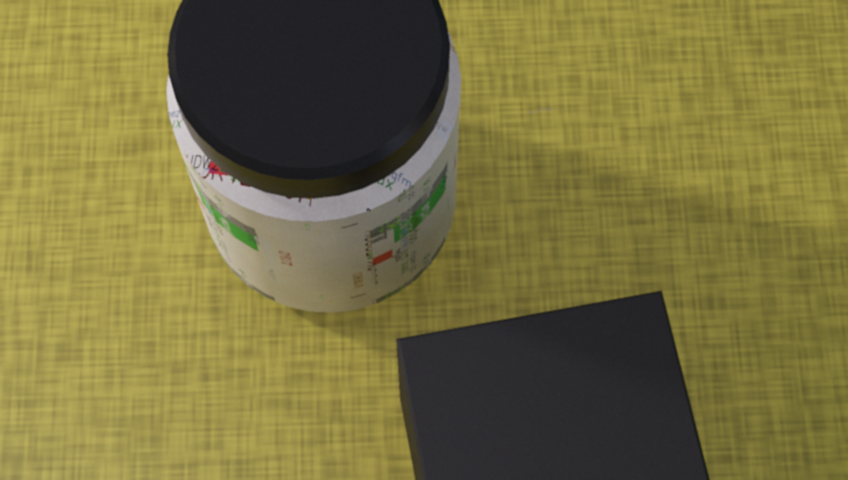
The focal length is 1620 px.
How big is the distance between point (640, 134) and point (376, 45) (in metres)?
0.12

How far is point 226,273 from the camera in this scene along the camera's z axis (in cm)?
44.3

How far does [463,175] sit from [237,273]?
70 millimetres

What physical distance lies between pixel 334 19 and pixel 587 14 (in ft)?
0.42

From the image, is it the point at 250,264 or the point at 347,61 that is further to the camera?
the point at 250,264

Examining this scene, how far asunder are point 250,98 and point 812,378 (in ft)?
0.57

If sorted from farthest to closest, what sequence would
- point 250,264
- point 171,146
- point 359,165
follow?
point 171,146
point 250,264
point 359,165

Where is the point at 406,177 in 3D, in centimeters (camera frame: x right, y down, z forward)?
(-0.4, -1.4, 37.0)

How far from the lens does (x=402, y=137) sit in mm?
355

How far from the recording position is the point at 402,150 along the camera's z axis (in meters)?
0.36

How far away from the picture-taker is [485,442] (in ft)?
1.21

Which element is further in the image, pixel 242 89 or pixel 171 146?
pixel 171 146

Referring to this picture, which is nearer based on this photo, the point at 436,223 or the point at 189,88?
the point at 189,88

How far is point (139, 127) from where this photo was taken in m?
0.46

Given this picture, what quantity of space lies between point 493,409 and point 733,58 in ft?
0.49

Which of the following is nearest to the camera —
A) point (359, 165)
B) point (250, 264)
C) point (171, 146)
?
point (359, 165)

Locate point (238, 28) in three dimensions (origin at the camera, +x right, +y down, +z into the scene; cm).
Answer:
(-4.2, -4.8, 36.3)

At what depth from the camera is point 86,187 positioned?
45.2 centimetres

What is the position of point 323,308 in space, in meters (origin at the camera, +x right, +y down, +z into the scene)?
(-0.027, 0.018, 0.430)

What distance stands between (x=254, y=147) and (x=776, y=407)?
165 mm

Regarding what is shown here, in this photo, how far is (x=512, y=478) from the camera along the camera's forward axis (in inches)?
14.39

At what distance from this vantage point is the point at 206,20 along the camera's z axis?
364mm

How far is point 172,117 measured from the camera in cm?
37.7
